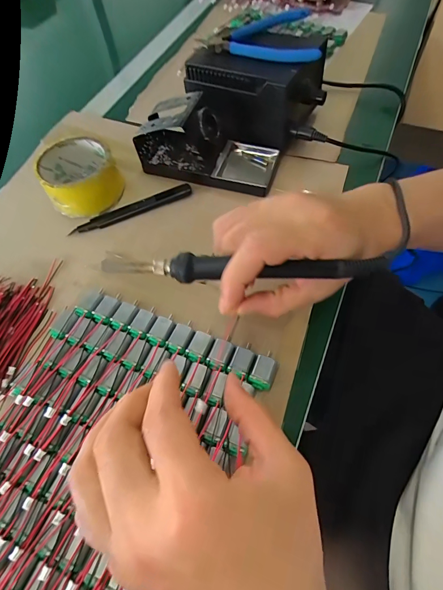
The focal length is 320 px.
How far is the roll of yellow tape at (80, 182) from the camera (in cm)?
37.1
